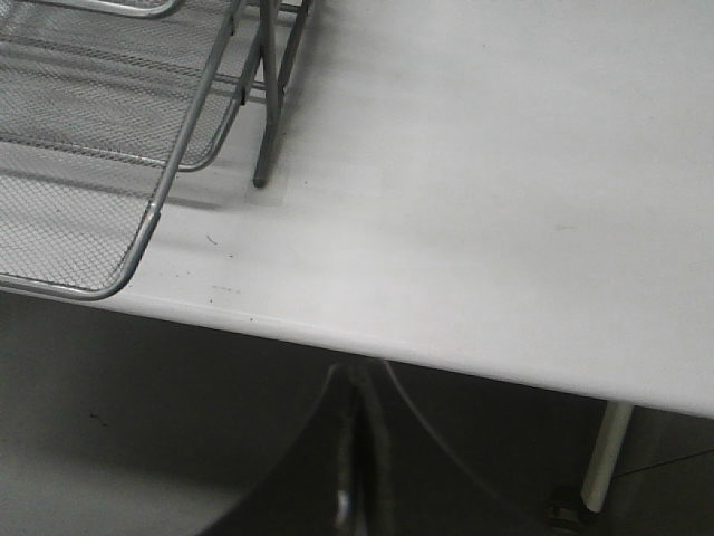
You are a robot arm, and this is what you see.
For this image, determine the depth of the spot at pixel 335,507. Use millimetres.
Around 65mm.
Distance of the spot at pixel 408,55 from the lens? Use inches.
Its depth is about 20.3in.
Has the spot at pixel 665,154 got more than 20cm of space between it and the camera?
Yep
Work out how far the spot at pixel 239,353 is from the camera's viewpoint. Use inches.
Roughly 41.8in.
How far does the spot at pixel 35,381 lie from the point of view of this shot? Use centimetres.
Its depth is about 112.7cm.
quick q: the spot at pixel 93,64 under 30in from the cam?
Yep
